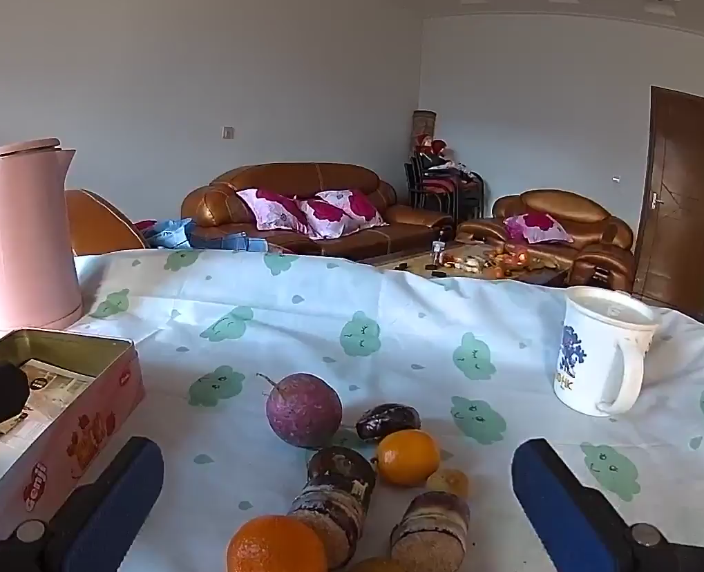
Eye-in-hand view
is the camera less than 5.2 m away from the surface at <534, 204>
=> yes
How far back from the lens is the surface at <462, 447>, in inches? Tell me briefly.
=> Measured from the camera, the surface at <462, 447> is 11.1 in away.
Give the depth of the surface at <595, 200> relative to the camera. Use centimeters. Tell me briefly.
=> From the lens, the surface at <595, 200> is about 359.4 cm away.
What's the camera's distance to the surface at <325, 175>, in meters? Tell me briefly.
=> Seen from the camera, the surface at <325, 175> lies at a depth of 3.367 m.
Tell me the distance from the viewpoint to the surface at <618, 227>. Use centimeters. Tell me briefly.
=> The surface at <618, 227> sits 315.7 cm from the camera.
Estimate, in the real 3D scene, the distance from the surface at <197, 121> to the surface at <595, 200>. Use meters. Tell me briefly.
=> The surface at <197, 121> and the surface at <595, 200> are 3.555 m apart.
